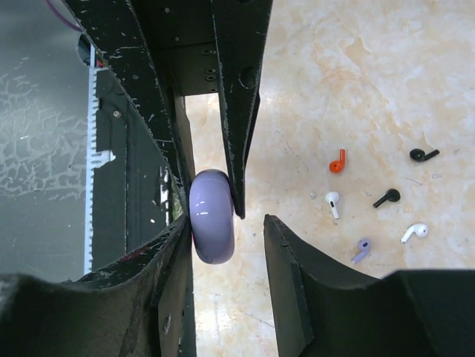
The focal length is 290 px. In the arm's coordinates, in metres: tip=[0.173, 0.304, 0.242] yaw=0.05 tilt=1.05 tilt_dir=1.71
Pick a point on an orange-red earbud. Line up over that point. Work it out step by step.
Orange-red earbud: at (337, 166)
Going straight down, the gripper lands at: (230, 220)
Offset right in the image ≈ 0.097 m
Offset up in the image ≈ 0.073 m
Image right, in the arm's axes = (cos(yaw), sin(yaw)) = (cos(0.05), sin(0.05)) = (0.999, 0.050)
Image up, in the arm's axes = (-sin(yaw), cos(yaw)) = (-0.050, 0.999)
Move = offset right × image right + offset up × image up = 0.097 × (0.999, 0.050) + 0.073 × (-0.050, 0.999) = (0.093, 0.078) m
Goal = tip + move = (0.173, 0.304) + (0.093, 0.078) = (0.266, 0.382) m
Length of the move = √(0.093² + 0.078²) = 0.121 m
Lined up before moving (within 0.02 m)? 0.121 ≥ 0.02, so no
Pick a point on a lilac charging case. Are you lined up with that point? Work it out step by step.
Lilac charging case: at (211, 210)
Going straight down, the gripper lands at: (230, 220)
Offset right in the image ≈ -0.006 m
Offset up in the image ≈ 0.004 m
Image right, in the arm's axes = (cos(yaw), sin(yaw)) = (cos(0.05), sin(0.05)) = (0.999, 0.050)
Image up, in the arm's axes = (-sin(yaw), cos(yaw)) = (-0.050, 0.999)
Move = offset right × image right + offset up × image up = -0.006 × (0.999, 0.050) + 0.004 × (-0.050, 0.999) = (-0.006, 0.004) m
Goal = tip + move = (0.173, 0.304) + (-0.006, 0.004) = (0.167, 0.308) m
Length of the move = √((-0.006)² + 0.004²) = 0.007 m
Lined up (within 0.02 m)? 0.007 < 0.02, so yes
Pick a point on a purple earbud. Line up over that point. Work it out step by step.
Purple earbud: at (364, 245)
Going straight down, the gripper lands at: (230, 220)
Offset right in the image ≈ 0.123 m
Offset up in the image ≈ -0.021 m
Image right, in the arm's axes = (cos(yaw), sin(yaw)) = (cos(0.05), sin(0.05)) = (0.999, 0.050)
Image up, in the arm's axes = (-sin(yaw), cos(yaw)) = (-0.050, 0.999)
Move = offset right × image right + offset up × image up = 0.123 × (0.999, 0.050) + (-0.021) × (-0.050, 0.999) = (0.124, -0.015) m
Goal = tip + move = (0.173, 0.304) + (0.124, -0.015) = (0.297, 0.289) m
Length of the move = √(0.124² + (-0.015)²) = 0.125 m
Lined up before moving (within 0.02 m)? 0.125 ≥ 0.02, so no
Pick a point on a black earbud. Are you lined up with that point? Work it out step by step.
Black earbud: at (418, 155)
Going straight down, the gripper lands at: (230, 220)
Offset right in the image ≈ 0.191 m
Offset up in the image ≈ 0.084 m
Image right, in the arm's axes = (cos(yaw), sin(yaw)) = (cos(0.05), sin(0.05)) = (0.999, 0.050)
Image up, in the arm's axes = (-sin(yaw), cos(yaw)) = (-0.050, 0.999)
Move = offset right × image right + offset up × image up = 0.191 × (0.999, 0.050) + 0.084 × (-0.050, 0.999) = (0.187, 0.093) m
Goal = tip + move = (0.173, 0.304) + (0.187, 0.093) = (0.360, 0.397) m
Length of the move = √(0.187² + 0.093²) = 0.209 m
Lined up (within 0.02 m)? 0.209 ≥ 0.02, so no
